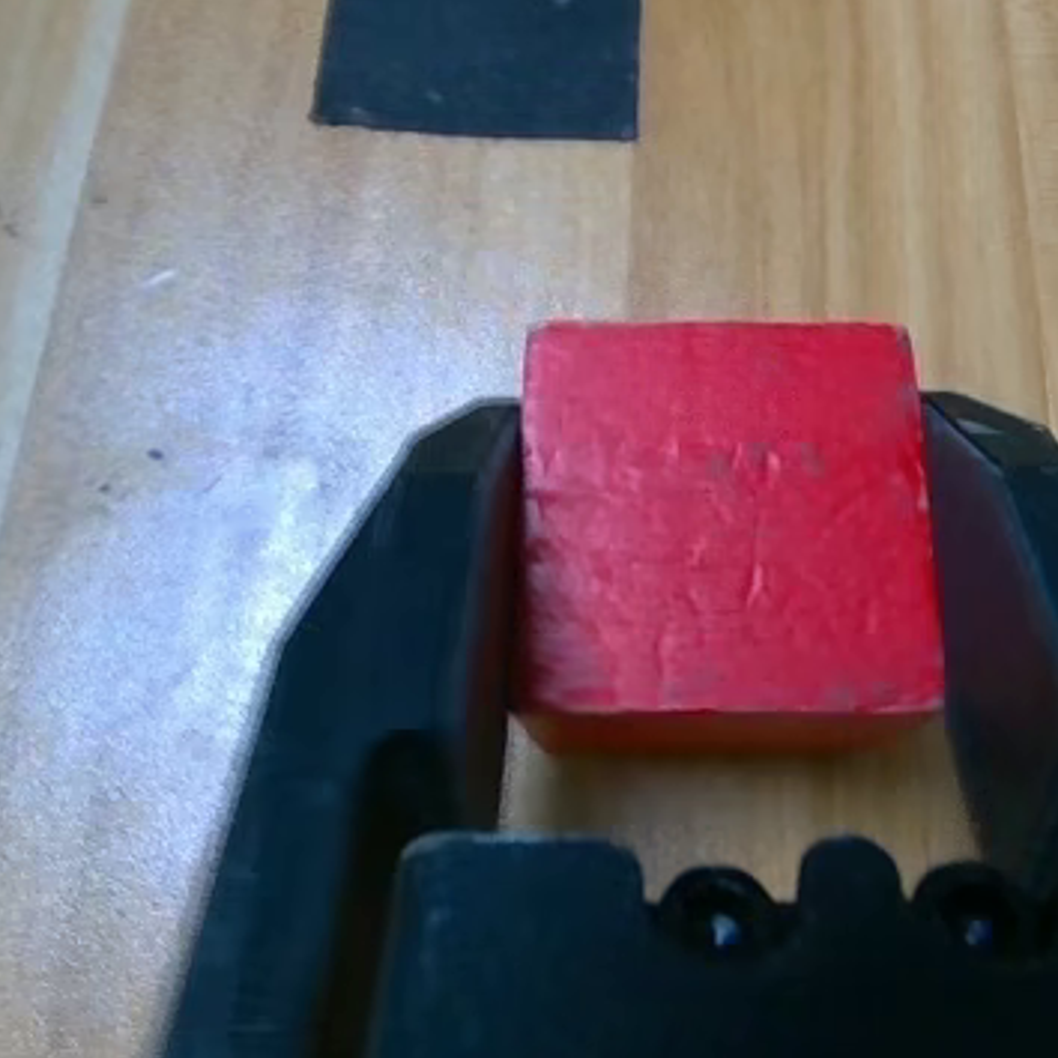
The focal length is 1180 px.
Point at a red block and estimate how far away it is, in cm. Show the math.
Location: (724, 476)
Opposite edges: (527, 536), (927, 536)
Apparent size = 927 − 527 = 400 px
Actual size ≈ 3.9 cm
Depth = focal length × actual size / apparent size = 1180 × 3.9 / 400 = 11.5 cm
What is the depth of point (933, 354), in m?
0.167
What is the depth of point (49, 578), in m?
0.153
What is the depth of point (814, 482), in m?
0.118
